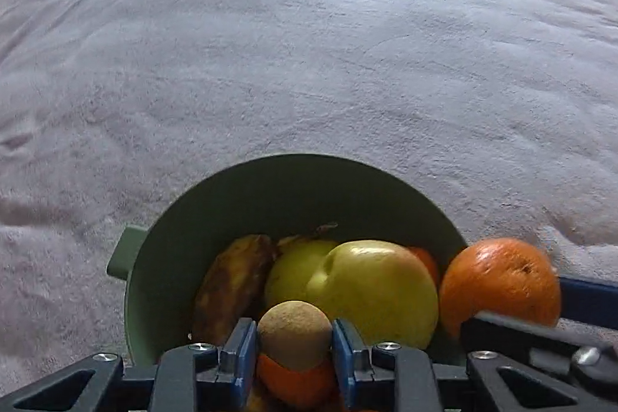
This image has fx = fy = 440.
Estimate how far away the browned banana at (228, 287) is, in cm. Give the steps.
Actual size ≈ 3.5 cm
Opposite edges: (206, 273), (251, 302)
Size in pixels = √((251 - 206)² + (302 - 273)²) = 54 px
Distance = focal length · actual size / size in pixels = 440 · 3.5 / 54 = 28.5 cm
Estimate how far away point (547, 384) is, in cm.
7.7
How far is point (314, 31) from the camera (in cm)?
51.6
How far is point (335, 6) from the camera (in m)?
0.56
